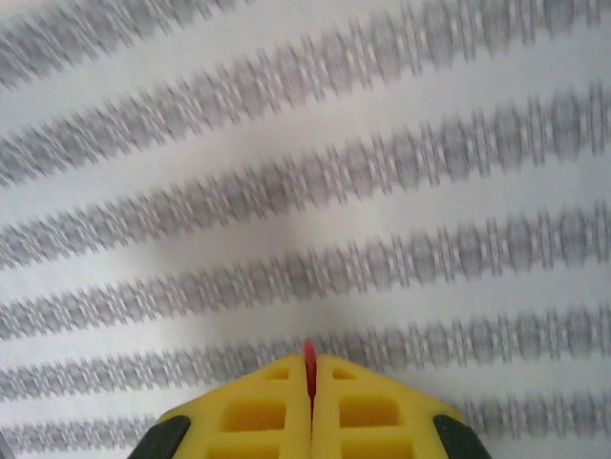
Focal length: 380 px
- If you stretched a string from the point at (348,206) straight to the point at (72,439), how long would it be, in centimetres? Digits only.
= 75.4
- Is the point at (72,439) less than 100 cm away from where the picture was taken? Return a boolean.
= true
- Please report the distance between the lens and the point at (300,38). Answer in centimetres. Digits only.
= 45.7
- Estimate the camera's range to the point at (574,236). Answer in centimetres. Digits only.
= 45.6
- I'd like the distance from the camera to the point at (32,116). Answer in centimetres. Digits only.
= 56.2
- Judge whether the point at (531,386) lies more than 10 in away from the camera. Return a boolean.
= true
